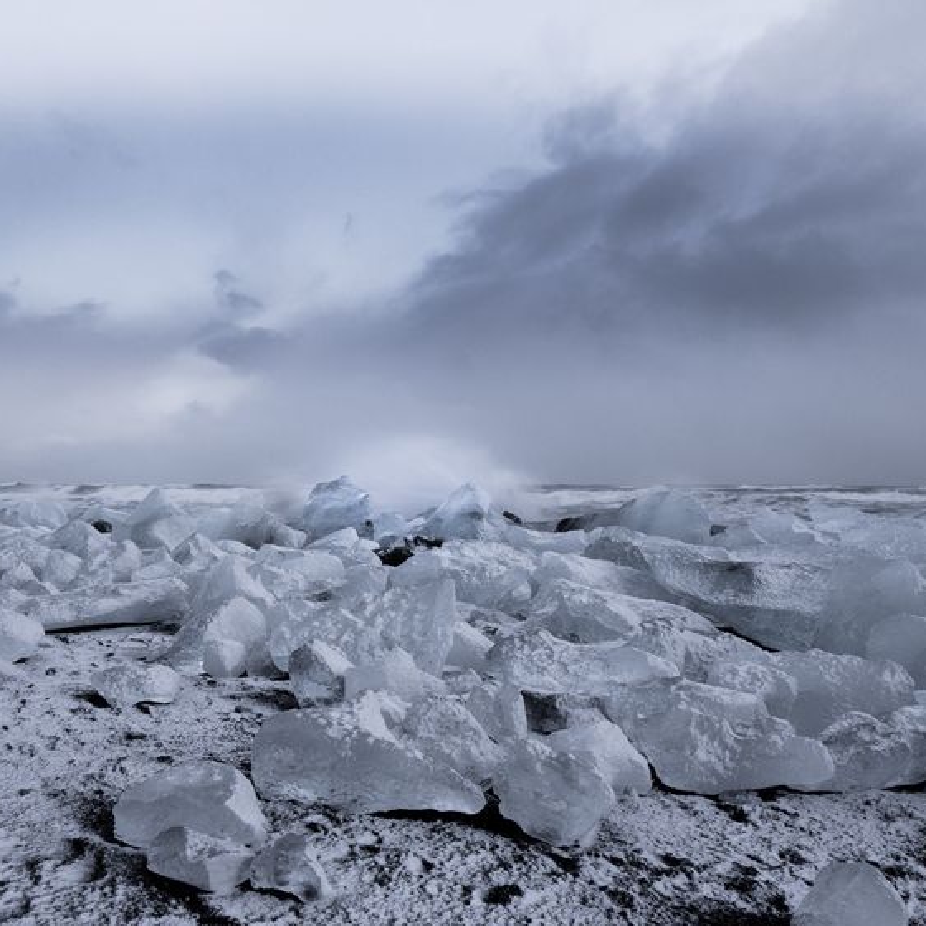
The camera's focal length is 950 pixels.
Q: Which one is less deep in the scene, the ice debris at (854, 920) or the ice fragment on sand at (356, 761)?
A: ice debris
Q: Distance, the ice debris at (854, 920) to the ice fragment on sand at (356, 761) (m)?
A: 1.43
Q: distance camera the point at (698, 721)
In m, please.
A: 3.42
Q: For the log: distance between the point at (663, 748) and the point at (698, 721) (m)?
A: 0.16
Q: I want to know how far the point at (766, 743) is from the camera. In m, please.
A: 3.35
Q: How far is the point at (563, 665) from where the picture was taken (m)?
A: 4.37
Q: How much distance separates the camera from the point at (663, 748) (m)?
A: 3.42
